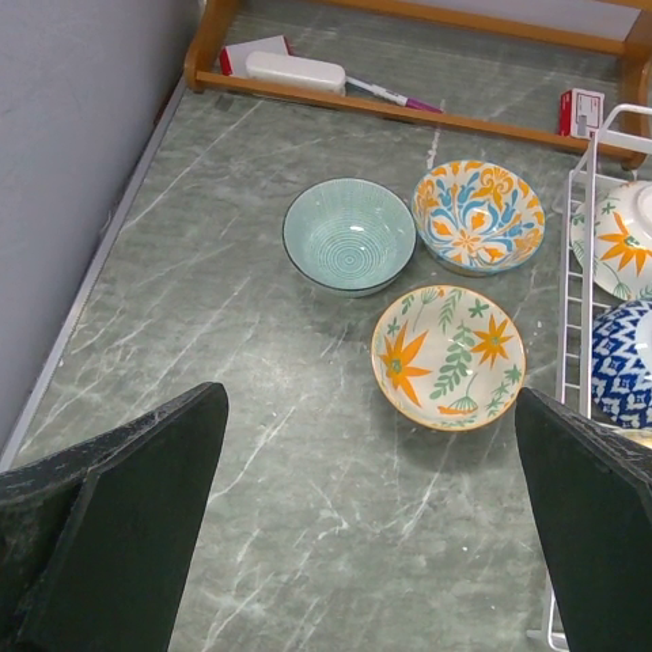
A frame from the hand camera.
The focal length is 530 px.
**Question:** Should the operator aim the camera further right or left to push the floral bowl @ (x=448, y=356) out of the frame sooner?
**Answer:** Left

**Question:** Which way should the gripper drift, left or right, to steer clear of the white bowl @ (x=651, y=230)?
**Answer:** Left

